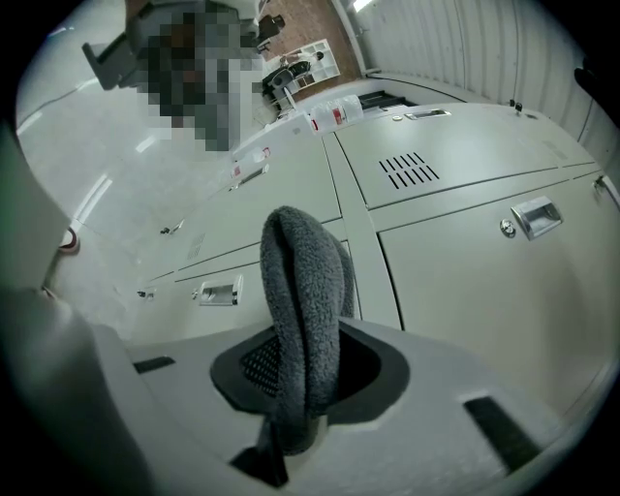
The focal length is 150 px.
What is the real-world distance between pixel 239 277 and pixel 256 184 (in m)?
0.22

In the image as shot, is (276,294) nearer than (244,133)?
Yes

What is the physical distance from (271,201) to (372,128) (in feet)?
0.82

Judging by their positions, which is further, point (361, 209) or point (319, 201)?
point (319, 201)

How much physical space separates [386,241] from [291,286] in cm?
10.1

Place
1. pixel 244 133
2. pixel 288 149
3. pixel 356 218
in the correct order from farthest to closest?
pixel 244 133 → pixel 288 149 → pixel 356 218

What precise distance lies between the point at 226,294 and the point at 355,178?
24.4cm

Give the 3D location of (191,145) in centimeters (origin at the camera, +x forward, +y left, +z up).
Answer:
(81.9, 93.5, 77.3)

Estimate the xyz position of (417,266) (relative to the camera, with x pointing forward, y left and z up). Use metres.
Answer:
(0.109, -0.091, -0.019)

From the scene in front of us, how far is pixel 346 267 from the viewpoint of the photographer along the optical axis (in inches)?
4.84

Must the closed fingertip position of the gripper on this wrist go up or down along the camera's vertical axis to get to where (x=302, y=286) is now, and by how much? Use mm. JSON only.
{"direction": "up", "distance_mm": 31}

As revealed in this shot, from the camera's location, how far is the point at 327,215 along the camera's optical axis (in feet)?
0.58

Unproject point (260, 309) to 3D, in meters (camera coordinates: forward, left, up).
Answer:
(0.153, 0.058, -0.074)

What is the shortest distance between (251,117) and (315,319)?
9.257 ft

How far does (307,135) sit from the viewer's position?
1.17m

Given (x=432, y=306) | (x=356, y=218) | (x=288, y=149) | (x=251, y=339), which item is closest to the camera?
(x=251, y=339)

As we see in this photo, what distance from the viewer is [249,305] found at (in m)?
0.16

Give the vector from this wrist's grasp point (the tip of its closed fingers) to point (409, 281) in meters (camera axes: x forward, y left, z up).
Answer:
(0.001, -0.089, 0.022)

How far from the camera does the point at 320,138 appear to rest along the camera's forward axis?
11.52 inches

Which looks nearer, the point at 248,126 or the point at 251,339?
the point at 251,339

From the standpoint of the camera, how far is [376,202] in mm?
155

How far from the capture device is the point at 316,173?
22.7 centimetres

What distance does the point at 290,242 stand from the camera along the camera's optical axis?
0.291 feet

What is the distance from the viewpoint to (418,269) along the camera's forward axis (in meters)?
0.11

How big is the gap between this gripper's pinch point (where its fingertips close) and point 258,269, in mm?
99

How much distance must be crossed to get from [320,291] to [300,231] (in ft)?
0.12

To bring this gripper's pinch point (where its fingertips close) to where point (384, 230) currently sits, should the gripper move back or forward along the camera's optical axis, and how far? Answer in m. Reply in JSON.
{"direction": "forward", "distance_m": 0.031}
